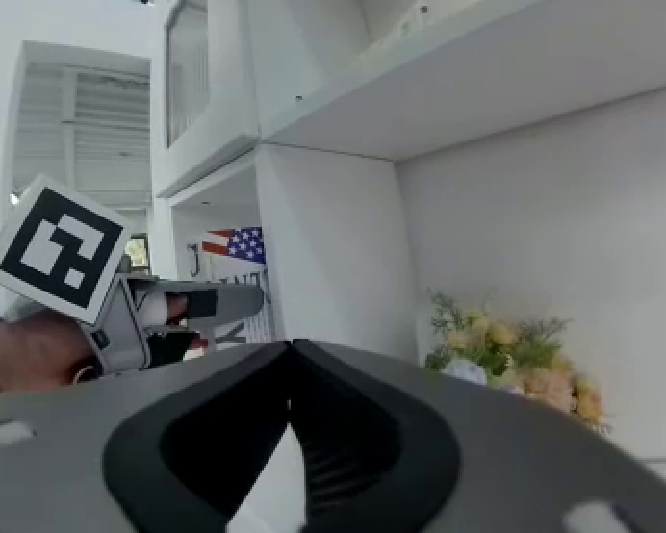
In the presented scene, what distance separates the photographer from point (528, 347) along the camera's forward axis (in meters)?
0.348

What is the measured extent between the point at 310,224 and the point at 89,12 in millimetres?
2005

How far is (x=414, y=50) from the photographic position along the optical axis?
0.141 m

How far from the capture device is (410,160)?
1.381 feet

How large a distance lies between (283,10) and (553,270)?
1.504 ft

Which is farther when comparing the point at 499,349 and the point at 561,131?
the point at 499,349

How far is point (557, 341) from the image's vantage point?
1.108 feet

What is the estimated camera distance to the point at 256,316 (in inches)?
10.47

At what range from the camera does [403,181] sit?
437 mm

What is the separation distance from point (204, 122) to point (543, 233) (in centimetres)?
42.4

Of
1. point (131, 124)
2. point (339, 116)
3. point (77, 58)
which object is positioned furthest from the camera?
point (131, 124)

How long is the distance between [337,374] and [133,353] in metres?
0.146

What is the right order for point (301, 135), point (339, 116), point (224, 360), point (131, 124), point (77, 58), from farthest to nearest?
point (131, 124), point (77, 58), point (301, 135), point (339, 116), point (224, 360)

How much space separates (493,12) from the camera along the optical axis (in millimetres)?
108

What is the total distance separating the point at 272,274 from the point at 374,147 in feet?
0.643

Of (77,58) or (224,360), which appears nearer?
(224,360)

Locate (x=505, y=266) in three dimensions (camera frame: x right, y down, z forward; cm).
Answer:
(22.7, 0.7, 36.5)

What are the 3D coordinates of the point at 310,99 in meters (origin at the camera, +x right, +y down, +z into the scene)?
(-0.015, -0.130, 0.202)

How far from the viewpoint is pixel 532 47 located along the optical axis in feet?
0.448

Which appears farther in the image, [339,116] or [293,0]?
[293,0]

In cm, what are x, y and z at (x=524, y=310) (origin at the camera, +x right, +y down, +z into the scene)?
(25.0, 6.5, 35.9)

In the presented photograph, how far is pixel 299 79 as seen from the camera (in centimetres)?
28.3

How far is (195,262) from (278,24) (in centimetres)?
28.5
